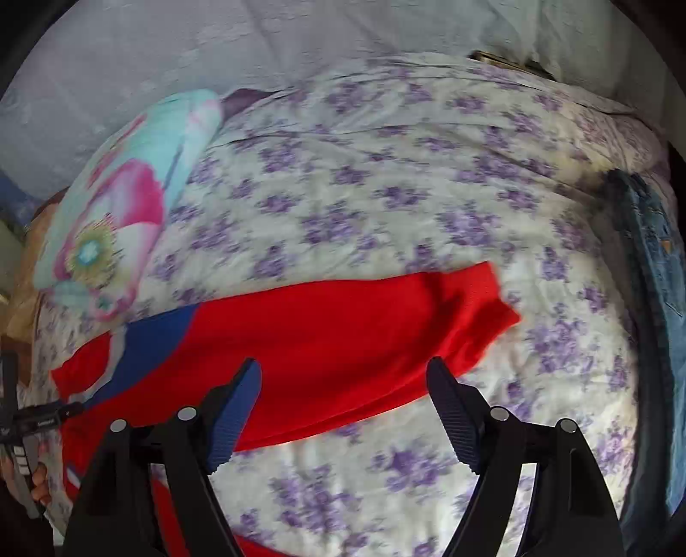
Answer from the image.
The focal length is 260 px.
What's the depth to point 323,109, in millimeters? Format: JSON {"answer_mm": 346}
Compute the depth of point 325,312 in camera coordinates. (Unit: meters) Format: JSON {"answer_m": 0.234}
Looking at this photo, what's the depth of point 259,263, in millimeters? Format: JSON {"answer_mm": 282}
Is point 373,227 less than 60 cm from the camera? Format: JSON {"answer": true}
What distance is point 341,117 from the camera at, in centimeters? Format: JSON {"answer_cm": 33.7}
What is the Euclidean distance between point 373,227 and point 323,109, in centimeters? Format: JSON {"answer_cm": 23.8}
